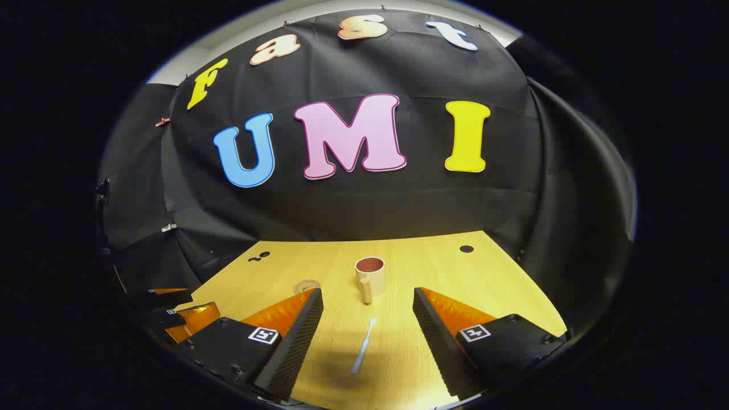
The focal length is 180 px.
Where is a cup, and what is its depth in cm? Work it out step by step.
Position in the image: (371, 265)
Opposite edges: (356, 278), (385, 276)
Apparent size = sqrt((385 - 356)^2 + (278 - 276)^2) = 29 px
Real size ≈ 6.8 cm
Distance from the camera = focal length * real size / apparent size = 180 * 6.8 / 29 = 42.2 cm
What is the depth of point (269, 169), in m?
0.592
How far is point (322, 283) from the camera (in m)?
0.501
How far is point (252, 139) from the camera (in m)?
0.532
